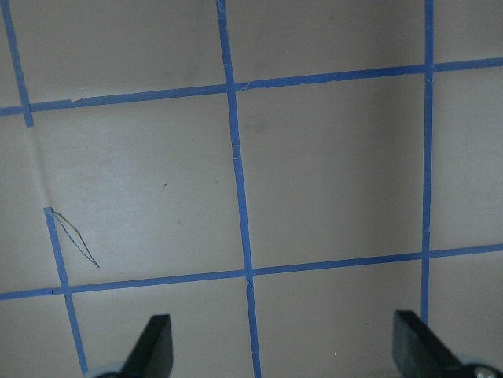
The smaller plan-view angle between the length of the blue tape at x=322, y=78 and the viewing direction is 88°.
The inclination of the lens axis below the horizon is 77°.
